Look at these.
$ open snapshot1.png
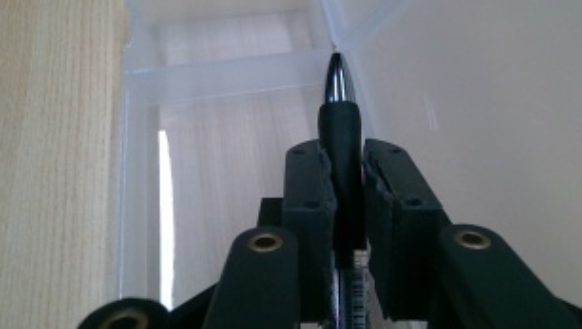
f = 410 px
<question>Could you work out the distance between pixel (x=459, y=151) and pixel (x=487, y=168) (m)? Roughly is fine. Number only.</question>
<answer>0.01</answer>
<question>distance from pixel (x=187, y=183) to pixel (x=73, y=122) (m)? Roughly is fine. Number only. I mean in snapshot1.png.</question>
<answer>0.05</answer>
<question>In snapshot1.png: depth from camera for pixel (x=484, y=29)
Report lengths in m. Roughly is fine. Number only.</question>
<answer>0.17</answer>
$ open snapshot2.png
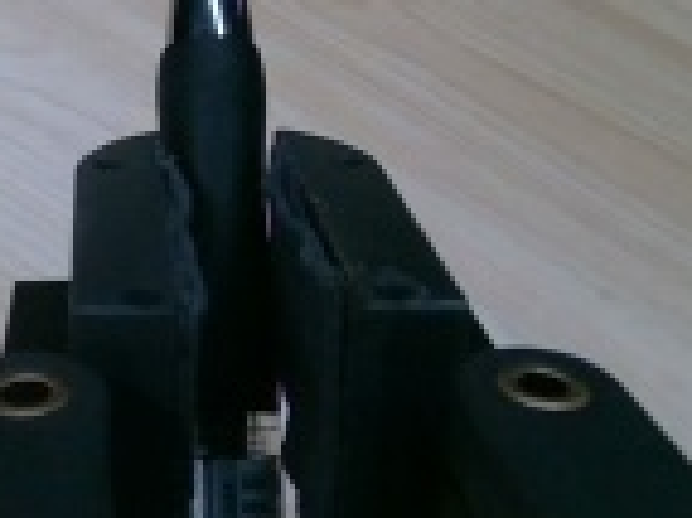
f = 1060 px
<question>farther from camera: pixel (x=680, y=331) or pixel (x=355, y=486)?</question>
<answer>pixel (x=680, y=331)</answer>
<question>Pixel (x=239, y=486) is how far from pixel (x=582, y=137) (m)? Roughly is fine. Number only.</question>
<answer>0.21</answer>
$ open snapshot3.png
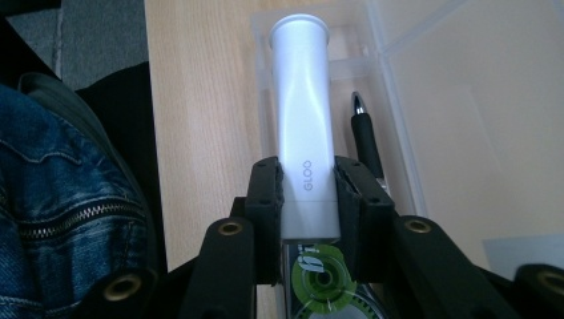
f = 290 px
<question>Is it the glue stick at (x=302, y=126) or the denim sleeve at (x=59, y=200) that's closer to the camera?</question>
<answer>glue stick</answer>
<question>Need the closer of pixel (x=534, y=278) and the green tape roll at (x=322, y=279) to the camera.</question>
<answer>pixel (x=534, y=278)</answer>
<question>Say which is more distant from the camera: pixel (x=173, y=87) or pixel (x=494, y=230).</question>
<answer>pixel (x=173, y=87)</answer>
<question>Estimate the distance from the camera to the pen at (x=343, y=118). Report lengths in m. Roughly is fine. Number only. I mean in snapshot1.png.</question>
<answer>0.10</answer>
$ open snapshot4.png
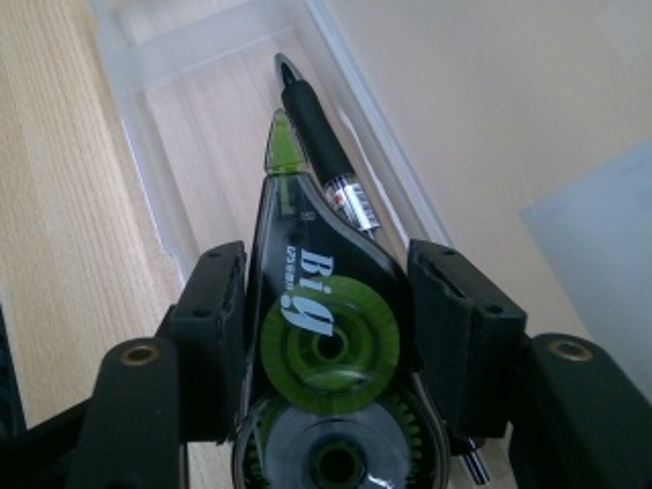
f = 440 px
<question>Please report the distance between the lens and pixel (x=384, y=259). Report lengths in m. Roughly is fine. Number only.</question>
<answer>0.09</answer>
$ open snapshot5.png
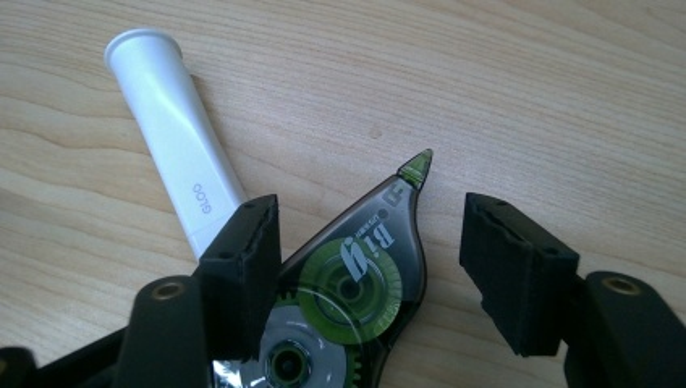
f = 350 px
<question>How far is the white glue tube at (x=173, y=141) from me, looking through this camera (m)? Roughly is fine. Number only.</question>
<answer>0.11</answer>
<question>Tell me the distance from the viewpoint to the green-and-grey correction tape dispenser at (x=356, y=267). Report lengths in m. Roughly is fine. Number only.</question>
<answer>0.11</answer>
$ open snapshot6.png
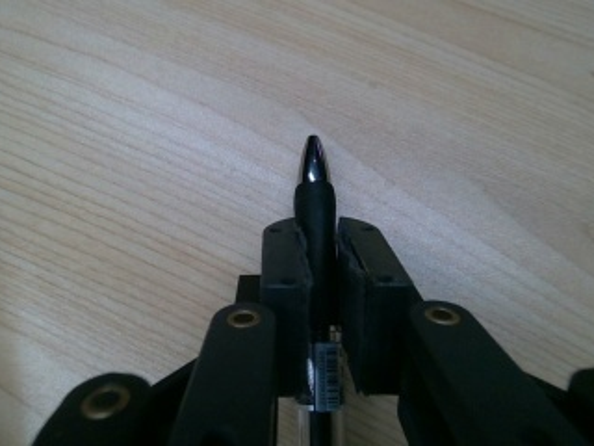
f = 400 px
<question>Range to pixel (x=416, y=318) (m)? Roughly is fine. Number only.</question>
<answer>0.07</answer>
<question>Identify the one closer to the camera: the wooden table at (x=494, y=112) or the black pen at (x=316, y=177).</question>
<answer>black pen</answer>
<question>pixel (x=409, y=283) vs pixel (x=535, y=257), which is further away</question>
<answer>pixel (x=535, y=257)</answer>
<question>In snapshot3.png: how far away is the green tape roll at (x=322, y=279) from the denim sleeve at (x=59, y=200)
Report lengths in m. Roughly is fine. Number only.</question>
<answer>0.17</answer>
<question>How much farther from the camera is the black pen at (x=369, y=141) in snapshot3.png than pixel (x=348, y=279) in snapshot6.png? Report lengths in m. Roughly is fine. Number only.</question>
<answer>0.08</answer>
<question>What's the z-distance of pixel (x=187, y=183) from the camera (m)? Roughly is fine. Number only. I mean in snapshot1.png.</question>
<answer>0.14</answer>
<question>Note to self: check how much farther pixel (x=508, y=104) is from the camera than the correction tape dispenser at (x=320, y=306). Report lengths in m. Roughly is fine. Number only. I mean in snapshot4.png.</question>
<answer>0.07</answer>
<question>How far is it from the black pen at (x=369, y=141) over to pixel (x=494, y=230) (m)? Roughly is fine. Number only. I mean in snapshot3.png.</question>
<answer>0.08</answer>
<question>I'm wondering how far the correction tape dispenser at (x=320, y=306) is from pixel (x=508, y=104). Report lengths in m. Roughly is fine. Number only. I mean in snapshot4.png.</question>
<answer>0.11</answer>
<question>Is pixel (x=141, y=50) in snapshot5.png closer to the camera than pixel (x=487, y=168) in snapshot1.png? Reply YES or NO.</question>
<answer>YES</answer>
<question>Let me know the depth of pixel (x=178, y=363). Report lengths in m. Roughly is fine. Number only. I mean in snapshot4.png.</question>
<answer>0.06</answer>
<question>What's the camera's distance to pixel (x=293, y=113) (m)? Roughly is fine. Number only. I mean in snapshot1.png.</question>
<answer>0.15</answer>
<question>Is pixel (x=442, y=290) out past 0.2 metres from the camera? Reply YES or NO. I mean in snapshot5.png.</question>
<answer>NO</answer>
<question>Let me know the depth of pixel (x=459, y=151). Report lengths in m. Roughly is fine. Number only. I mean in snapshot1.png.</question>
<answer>0.15</answer>
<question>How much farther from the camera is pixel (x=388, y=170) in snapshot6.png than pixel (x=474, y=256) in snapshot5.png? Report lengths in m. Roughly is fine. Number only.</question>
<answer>0.04</answer>
